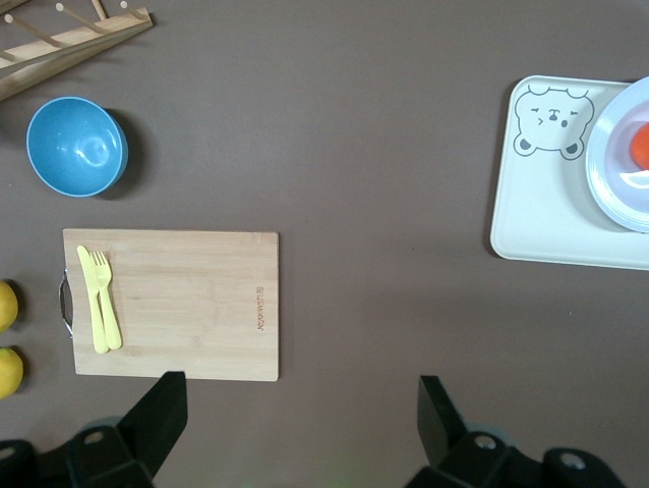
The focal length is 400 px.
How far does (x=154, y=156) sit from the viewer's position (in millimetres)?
593

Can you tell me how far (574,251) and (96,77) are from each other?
76.4 centimetres

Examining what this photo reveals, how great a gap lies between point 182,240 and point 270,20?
1.130 feet

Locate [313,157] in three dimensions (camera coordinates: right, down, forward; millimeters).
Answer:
(-16, -129, 589)

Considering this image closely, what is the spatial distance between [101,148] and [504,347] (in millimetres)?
691

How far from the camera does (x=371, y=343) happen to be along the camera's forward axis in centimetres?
62.8

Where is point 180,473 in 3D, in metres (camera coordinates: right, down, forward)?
(-0.246, 0.391, 0.666)

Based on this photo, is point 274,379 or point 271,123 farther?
point 274,379

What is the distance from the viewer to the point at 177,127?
1.925 ft

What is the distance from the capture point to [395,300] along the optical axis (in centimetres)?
61.7

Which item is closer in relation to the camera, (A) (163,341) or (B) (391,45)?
(B) (391,45)

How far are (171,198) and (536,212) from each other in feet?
1.821

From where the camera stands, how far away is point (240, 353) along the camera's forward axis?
0.622m

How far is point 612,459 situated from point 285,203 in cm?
68.6

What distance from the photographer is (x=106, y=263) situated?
0.603 metres

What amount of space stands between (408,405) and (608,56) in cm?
60.4

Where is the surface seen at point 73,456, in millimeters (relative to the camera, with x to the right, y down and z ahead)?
(-64, 54, 100)

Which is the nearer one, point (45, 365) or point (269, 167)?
point (269, 167)

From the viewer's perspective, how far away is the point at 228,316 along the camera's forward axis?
614mm

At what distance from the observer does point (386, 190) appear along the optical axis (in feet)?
1.948

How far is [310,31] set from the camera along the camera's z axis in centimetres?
56.4
